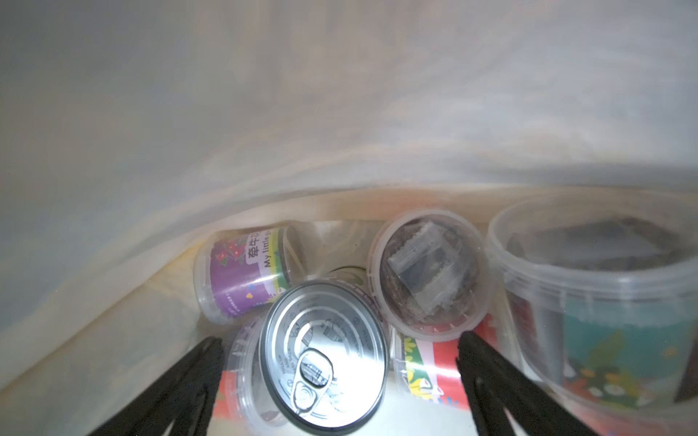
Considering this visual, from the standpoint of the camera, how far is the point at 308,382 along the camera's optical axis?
0.141m

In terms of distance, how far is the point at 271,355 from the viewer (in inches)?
5.71

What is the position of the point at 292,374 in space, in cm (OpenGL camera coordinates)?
(-2.9, -8.8, -14.2)

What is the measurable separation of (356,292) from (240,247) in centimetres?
10.4

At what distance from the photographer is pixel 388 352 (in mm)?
140

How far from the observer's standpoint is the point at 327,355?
14.3 cm

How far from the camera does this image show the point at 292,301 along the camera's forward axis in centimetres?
14.8

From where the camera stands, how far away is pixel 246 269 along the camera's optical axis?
7.20 inches

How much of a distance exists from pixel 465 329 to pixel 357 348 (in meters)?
0.067

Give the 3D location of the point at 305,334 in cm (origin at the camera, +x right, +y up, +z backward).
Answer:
(-2.2, -6.9, -14.7)

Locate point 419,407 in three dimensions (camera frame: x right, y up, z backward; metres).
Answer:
(0.058, -0.136, -0.183)

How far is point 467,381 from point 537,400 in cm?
3.2

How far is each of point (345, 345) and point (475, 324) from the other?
79 mm

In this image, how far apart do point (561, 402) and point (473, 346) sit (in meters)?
0.092

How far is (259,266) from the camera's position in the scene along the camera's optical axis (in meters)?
0.181

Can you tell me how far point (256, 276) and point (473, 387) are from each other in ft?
0.473

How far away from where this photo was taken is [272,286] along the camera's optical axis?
0.177 meters

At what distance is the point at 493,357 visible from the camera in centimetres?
7.8
